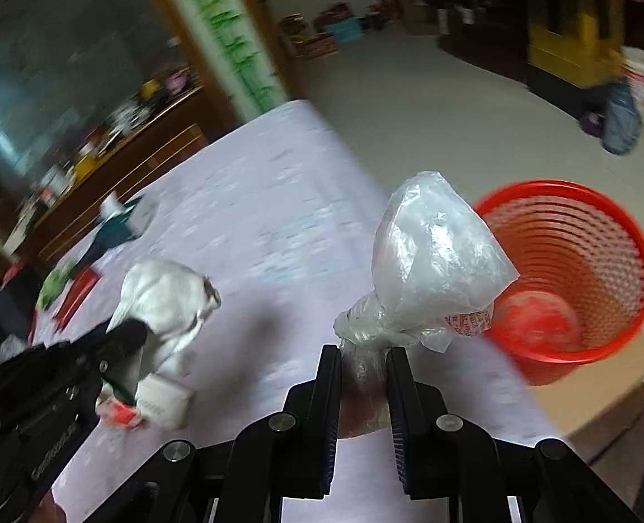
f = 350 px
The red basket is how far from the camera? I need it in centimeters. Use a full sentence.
The red basket appears at a camera distance of 30.2 cm.
